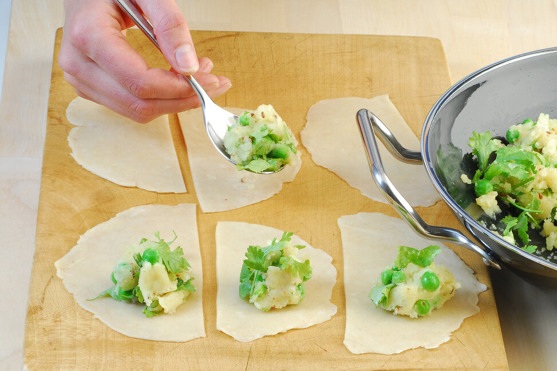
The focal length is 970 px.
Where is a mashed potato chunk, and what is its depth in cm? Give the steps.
Pixel: (414, 284)
Opposite edges: (370, 298), (450, 272)
Span in the image = sqrt((450 - 370)^2 + (298 - 272)^2) = 84 px
Real span ≈ 5.4 cm
Depth = focal length * real span / span in the image = 970 * 5.4 / 84 = 62.4 cm
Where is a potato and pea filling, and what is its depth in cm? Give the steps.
Pixel: (151, 276)
Opposite edges: (92, 299), (190, 275)
Span in the image = sqrt((190 - 92)^2 + (299 - 275)^2) = 101 px
Real span ≈ 6.4 cm
Depth = focal length * real span / span in the image = 970 * 6.4 / 101 = 61.5 cm
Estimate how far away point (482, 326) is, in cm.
62.6
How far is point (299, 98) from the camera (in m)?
0.80
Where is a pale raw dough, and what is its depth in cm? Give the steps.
Pixel: (110, 249)
Opposite edges: (80, 237), (202, 312)
Span in the image = sqrt((202 - 80)^2 + (312 - 237)^2) = 143 px
Real span ≈ 9.5 cm
Depth = focal length * real span / span in the image = 970 * 9.5 / 143 = 64.4 cm
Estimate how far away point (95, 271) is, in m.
0.64
